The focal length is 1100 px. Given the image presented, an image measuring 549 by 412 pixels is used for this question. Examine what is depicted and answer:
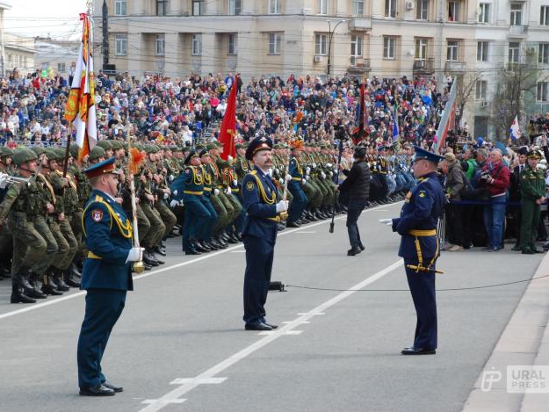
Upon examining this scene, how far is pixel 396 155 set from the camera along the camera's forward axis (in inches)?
1614

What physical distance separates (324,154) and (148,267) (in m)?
13.9

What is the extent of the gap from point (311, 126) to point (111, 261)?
43676mm

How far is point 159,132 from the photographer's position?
37616 millimetres

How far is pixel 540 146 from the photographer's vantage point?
93.1 ft

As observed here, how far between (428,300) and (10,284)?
8.16 meters

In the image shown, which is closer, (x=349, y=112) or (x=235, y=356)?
(x=235, y=356)

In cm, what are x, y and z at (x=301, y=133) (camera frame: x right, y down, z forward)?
(122, -326, 4933)

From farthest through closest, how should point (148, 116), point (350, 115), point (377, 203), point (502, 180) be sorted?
1. point (350, 115)
2. point (148, 116)
3. point (377, 203)
4. point (502, 180)

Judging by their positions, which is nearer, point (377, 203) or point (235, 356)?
point (235, 356)

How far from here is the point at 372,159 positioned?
118 feet

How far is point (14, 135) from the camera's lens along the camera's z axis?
37.4 metres

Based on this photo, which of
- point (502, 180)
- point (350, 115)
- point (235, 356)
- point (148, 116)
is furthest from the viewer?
point (350, 115)

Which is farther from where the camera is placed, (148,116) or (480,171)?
(148,116)

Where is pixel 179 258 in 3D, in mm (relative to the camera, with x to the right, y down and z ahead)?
(-1680, 934, 19530)

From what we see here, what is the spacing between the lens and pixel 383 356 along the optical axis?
10.2m

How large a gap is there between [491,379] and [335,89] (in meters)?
50.4

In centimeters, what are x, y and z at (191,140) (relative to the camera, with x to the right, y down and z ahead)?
(-305, -240, 4069)

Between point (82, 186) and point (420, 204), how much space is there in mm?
7207

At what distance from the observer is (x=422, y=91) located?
6206 centimetres

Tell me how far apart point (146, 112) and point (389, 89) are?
20440 mm

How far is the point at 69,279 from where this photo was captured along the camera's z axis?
1593 cm

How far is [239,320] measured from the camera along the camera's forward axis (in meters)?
12.5
